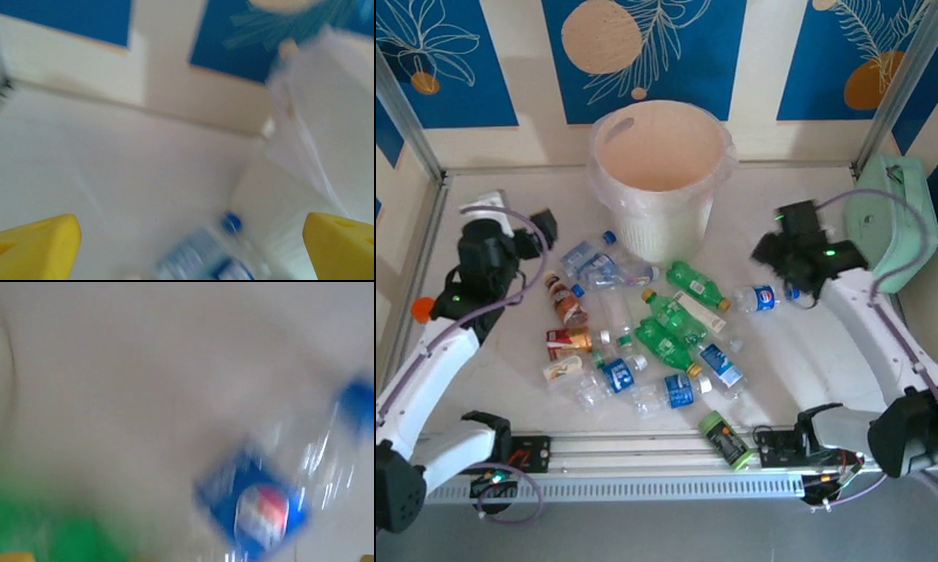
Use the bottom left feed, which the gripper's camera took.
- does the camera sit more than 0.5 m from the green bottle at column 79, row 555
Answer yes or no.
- No.
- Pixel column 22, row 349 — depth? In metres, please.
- The camera is 0.320 m from pixel column 22, row 349.
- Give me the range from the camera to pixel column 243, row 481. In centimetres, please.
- That's 21.2 cm.
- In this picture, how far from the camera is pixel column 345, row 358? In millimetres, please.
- 253 mm from the camera.
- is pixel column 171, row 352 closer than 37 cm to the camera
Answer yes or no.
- Yes.
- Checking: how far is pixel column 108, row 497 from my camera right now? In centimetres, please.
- 29.1 cm from the camera.
